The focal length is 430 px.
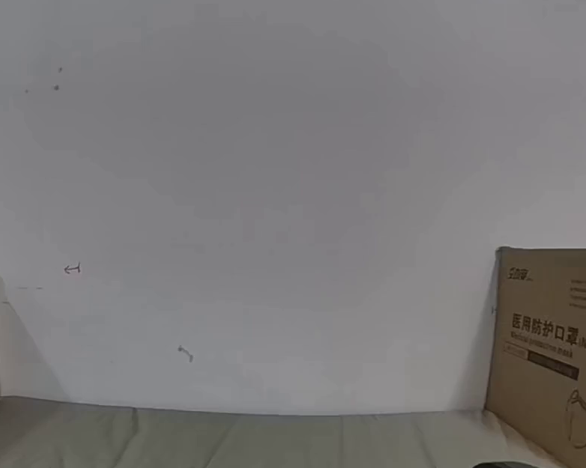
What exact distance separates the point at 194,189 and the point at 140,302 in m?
0.348

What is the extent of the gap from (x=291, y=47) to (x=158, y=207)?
2.007 ft

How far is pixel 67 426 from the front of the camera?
880 mm

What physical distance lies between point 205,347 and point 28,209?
664 millimetres

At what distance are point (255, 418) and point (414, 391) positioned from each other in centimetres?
48.4

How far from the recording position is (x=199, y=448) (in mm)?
857

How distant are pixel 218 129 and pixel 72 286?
0.612m

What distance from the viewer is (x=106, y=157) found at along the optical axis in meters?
1.122

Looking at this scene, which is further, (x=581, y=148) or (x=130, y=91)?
(x=581, y=148)

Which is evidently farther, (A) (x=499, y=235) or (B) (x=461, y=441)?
(A) (x=499, y=235)

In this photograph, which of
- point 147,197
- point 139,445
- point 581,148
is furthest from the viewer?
point 581,148

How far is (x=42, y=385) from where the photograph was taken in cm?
105.7

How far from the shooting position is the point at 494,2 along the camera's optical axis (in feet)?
4.248

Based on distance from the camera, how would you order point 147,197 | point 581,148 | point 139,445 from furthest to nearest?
point 581,148 → point 147,197 → point 139,445

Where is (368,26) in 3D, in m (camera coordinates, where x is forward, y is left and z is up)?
(1.234, -0.251, 0.644)

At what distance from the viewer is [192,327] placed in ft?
3.700

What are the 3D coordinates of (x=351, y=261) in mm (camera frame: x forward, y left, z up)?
(1192, -166, -76)

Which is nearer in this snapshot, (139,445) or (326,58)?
(139,445)

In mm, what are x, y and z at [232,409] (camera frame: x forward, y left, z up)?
(1128, 161, -498)

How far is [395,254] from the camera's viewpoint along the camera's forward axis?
1209 millimetres

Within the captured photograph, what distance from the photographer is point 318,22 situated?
47.89 inches

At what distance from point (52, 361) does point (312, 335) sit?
0.766 meters

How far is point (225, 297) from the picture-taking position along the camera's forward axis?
3.753 feet
